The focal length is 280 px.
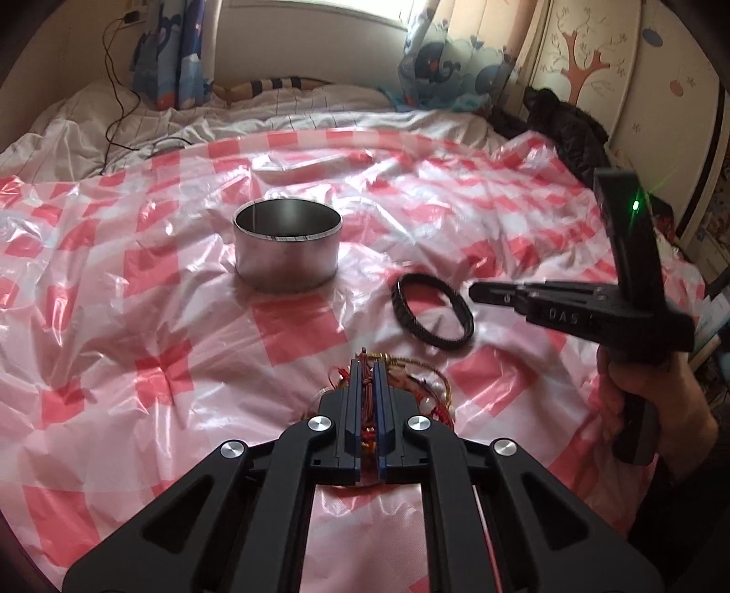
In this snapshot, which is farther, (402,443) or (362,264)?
(362,264)

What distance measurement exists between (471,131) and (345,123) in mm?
471

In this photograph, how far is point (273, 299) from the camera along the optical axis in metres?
0.216

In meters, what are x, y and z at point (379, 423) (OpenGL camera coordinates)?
(0.005, -0.039, -0.081)

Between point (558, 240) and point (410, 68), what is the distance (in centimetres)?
84.9

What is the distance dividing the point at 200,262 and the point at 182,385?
0.400ft

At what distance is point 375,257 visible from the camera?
0.286 meters

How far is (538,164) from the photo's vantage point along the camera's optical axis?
0.650m

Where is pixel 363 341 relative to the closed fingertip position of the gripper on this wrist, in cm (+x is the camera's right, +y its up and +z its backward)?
(0.1, 0.3, -7.2)

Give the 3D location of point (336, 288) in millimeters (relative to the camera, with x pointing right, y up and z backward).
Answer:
(-23, 8, -238)

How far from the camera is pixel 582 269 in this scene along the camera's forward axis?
35.8cm

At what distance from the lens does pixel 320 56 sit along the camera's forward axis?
765mm

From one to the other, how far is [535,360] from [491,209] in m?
0.274

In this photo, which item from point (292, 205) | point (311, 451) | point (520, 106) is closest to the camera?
point (311, 451)

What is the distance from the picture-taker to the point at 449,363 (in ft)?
0.668

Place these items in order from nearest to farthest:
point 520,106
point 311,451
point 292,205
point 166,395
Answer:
point 311,451, point 166,395, point 292,205, point 520,106

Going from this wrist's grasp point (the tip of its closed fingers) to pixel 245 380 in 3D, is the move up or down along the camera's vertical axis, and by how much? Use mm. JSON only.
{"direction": "down", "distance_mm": 19}

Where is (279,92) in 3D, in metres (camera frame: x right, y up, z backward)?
(-0.264, 0.647, -0.689)

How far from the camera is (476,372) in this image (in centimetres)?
19.7

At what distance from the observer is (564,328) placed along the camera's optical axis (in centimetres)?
12.4

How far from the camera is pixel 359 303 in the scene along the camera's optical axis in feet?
0.737

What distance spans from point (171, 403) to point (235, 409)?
0.148 feet

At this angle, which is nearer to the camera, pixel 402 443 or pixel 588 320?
pixel 402 443

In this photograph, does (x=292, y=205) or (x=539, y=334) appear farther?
(x=292, y=205)

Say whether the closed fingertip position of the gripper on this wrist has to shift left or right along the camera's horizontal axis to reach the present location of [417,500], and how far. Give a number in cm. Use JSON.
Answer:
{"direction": "right", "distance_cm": 3.1}

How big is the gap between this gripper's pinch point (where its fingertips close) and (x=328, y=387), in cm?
5.9

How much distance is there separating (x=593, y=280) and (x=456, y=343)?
32.6 cm
